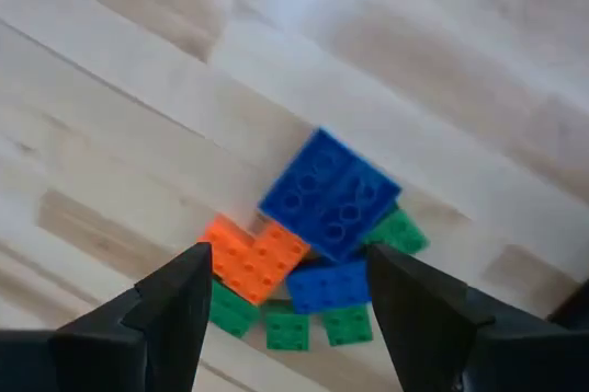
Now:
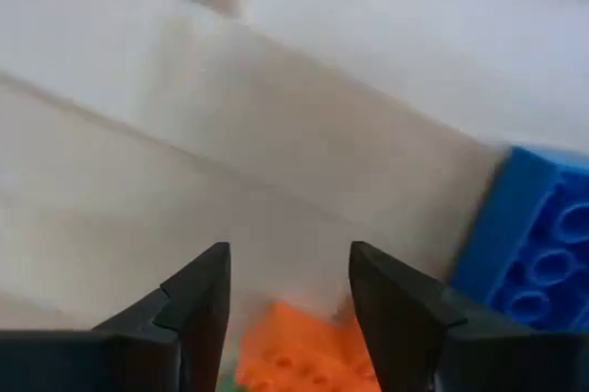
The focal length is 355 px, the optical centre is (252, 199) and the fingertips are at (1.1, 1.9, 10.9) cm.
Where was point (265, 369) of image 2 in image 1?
[221, 255]
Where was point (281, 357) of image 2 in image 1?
[229, 249]
